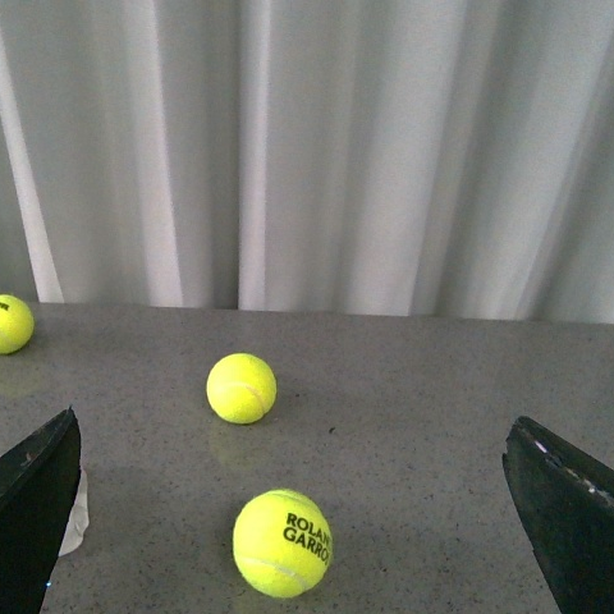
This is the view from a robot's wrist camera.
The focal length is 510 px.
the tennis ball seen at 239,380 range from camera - 0.473 m
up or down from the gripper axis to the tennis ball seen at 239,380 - down
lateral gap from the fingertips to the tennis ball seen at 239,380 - left by 0.011 m
